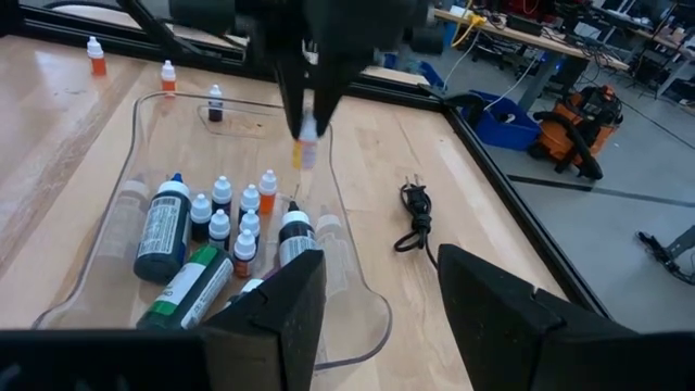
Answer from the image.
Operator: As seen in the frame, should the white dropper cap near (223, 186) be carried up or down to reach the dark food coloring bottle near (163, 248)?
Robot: down
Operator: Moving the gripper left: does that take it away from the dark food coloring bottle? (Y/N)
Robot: N
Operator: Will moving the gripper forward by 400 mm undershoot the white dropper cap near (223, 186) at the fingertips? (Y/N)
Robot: N
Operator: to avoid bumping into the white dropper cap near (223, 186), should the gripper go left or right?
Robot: right
